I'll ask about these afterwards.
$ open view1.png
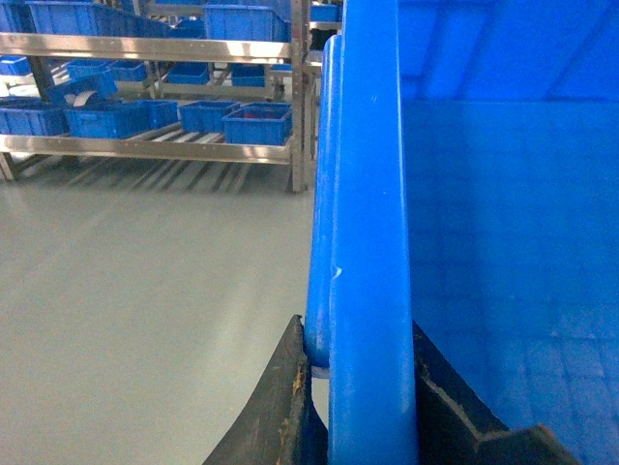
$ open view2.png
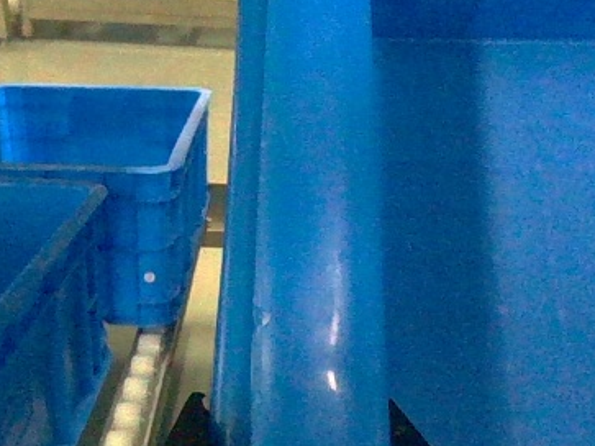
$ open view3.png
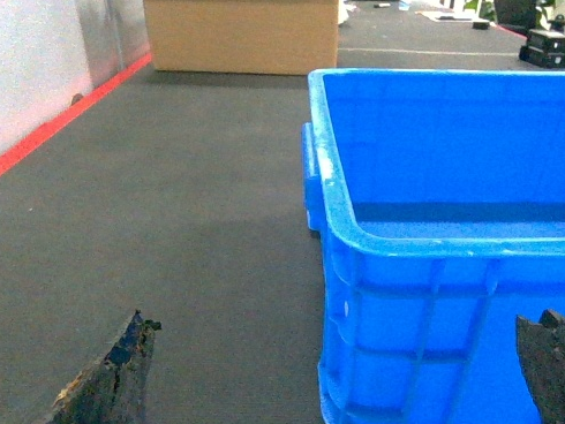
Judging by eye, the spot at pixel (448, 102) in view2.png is 0.288 m from the camera.
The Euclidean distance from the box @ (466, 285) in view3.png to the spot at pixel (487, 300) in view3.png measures 0.015 m.
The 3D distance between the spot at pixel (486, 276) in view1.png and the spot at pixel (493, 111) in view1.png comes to 0.124 m.
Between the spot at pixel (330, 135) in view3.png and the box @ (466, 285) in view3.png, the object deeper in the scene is the spot at pixel (330, 135) in view3.png.
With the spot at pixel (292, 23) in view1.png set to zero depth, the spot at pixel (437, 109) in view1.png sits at -1.630 m.
